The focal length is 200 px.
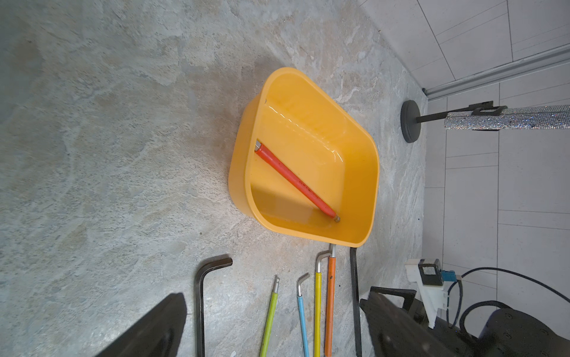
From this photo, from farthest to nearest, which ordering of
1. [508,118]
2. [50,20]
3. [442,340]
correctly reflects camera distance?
1. [508,118]
2. [442,340]
3. [50,20]

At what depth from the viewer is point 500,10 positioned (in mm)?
423

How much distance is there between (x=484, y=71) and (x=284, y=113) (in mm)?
715

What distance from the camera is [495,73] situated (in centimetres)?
57.2

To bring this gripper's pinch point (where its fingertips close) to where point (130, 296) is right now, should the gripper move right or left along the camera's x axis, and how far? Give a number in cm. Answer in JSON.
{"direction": "left", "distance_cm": 12.7}

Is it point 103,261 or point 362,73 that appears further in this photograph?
point 362,73

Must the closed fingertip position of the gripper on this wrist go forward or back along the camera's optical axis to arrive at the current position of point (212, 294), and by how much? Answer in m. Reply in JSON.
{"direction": "forward", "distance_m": 0.123}

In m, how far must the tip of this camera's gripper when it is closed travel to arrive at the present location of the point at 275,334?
0.226

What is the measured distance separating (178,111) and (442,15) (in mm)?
597

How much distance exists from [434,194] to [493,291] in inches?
11.22

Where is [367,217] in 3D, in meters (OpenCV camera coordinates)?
(0.145, 0.046, 0.320)

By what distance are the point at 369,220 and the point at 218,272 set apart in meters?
0.233

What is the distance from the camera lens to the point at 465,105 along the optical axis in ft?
2.066

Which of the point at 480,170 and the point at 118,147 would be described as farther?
the point at 480,170

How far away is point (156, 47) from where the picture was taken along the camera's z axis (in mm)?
185

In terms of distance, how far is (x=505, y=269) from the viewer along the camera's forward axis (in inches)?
21.39

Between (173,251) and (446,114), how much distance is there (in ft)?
2.141

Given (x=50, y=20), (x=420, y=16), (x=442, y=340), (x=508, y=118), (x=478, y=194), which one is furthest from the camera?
(x=478, y=194)

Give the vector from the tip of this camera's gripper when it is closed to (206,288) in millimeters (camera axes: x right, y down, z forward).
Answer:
(-75, 51, 119)

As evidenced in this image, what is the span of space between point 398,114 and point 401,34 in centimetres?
17.8

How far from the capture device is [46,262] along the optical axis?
0.465 ft

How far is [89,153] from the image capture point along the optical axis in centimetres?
15.6

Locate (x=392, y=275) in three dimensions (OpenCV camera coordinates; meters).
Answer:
(0.300, 0.214, 0.514)

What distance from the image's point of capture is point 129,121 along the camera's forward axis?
6.77 inches

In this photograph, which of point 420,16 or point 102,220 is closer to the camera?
point 102,220

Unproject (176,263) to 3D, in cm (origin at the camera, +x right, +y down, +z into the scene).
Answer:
(-9.8, 7.0, 19.6)

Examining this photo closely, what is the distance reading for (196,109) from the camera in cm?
20.7
